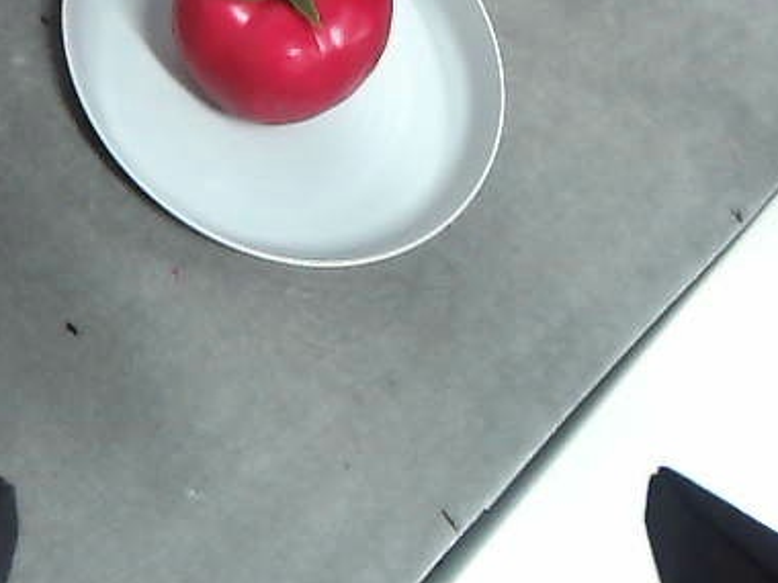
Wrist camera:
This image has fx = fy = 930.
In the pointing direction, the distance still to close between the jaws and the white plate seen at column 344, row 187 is 269 millimeters.
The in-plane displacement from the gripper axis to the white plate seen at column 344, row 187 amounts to 3 millimeters to the right and 30 millimeters down.
